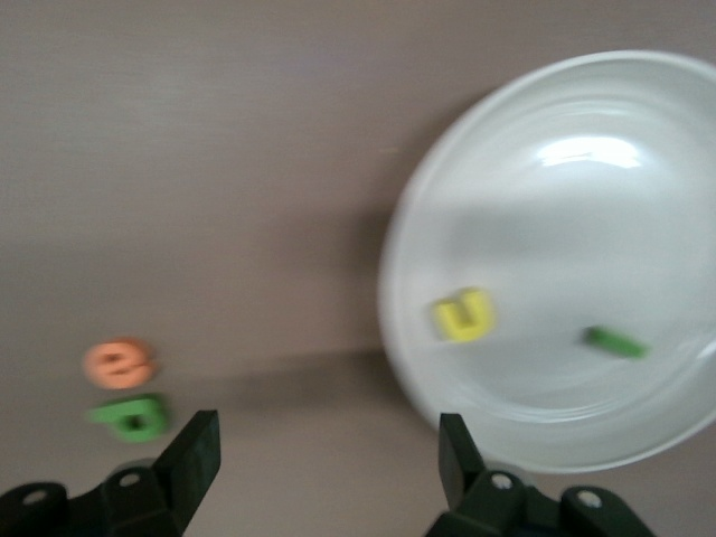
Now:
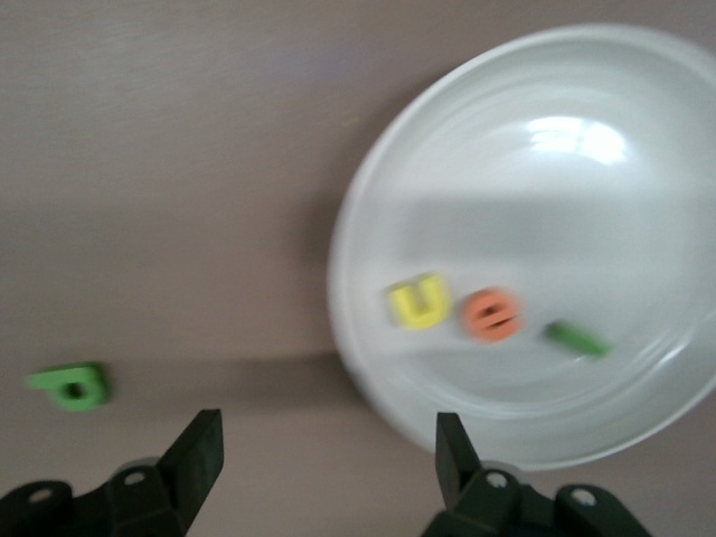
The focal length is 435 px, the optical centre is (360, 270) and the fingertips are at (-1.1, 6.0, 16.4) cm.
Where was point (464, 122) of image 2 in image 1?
[503, 140]
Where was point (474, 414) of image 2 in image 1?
[521, 420]
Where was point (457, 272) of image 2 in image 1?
[500, 281]
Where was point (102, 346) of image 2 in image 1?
[157, 375]
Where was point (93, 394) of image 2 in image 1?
[153, 425]
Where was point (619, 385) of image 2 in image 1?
[659, 384]
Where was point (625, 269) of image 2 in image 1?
[656, 271]
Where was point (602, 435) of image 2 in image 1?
[646, 435]
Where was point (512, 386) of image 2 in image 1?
[556, 391]
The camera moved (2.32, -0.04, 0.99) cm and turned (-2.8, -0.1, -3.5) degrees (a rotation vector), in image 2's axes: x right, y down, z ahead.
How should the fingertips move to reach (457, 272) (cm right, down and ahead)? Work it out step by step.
Same point in image 1: (500, 281)
Lens distortion: small
With the camera's turn undone = (500, 281) rotated by (2.8, 0.1, 3.5) degrees = (500, 268)
Disparity in x = 500 - 457 = 43 px
Pixels from centre = 500 - 360 = 140 px
Depth = (focal length * move right - pixels from centre * move ahead) / disparity = (435 * 2.32 - 140 * 0.99) / 43 = (1009.2 - 138.6) / 43 = 870.6 / 43 = 20.2 cm
Right of the camera = (x - centre x) * depth / focal length = (457 - 360) * 20.2 / 435 = 4.5 cm
Down from the camera = (y - centre y) * depth / focal length = (272 - 270) * 20.2 / 435 = 0.1 cm
From the fingertips = (right, down, depth) - fingertips = (4.5, 0.1, 20.2) - (-1.1, 6.0, 16.4) = (5.6, -5.9, 3.8) cm
Would closing now pinch that exact spot? no
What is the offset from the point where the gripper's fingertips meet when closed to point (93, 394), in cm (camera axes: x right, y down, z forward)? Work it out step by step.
Same point in image 1: (153, 425)
Lens distortion: small
With the camera's turn undone = (153, 425) rotated by (2.8, 0.1, 3.5) degrees = (149, 389)
Disparity in x = 149 - 93 = 56 px
Pixels from centre = 149 - 360 = -211 px
Depth = (focal length * move right - pixels from centre * move ahead) / disparity = (435 * 2.32 - (-211) * 0.99) / 56 = (1009.2 - (-208.89)) / 56 = 1218.09 / 56 = 21.8 cm
Right of the camera ~ -13.6 cm
Down from the camera ~ 6.3 cm
From the fingertips = (right, down, depth) - fingertips = (-13.6, 6.3, 21.8) - (-1.1, 6.0, 16.4) = (-12.5, 0.3, 5.4) cm
Would closing now pinch that exact spot? no
